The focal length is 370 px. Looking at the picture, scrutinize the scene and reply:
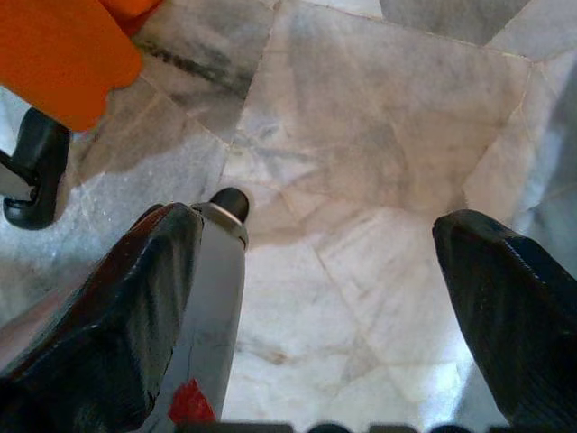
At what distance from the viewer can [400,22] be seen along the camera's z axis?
2.086 ft

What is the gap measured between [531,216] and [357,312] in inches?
15.00

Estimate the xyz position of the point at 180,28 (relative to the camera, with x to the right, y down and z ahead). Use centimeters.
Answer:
(-17.5, -30.0, 59.3)

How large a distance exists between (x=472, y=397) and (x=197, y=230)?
77.3 centimetres

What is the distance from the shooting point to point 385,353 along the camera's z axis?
663 millimetres

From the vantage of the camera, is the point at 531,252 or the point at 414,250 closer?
the point at 531,252

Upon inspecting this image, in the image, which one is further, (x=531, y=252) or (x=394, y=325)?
(x=394, y=325)

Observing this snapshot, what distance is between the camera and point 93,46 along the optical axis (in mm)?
462

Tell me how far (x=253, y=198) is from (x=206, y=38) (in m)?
0.272

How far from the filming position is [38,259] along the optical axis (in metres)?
0.586

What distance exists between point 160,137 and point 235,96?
140mm

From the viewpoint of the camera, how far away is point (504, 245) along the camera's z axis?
7.4cm

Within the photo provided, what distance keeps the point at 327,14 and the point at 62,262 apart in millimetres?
601

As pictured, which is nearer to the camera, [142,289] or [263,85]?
[142,289]

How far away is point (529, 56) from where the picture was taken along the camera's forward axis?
67.1 cm

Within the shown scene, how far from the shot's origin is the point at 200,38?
0.597m

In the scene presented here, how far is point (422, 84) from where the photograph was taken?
0.647m

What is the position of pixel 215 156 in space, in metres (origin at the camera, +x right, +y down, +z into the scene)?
(-0.121, -0.094, 0.609)

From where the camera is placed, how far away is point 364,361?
659 millimetres

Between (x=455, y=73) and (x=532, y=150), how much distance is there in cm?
20.8

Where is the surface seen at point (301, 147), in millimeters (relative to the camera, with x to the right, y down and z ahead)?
(22, -112, 626)
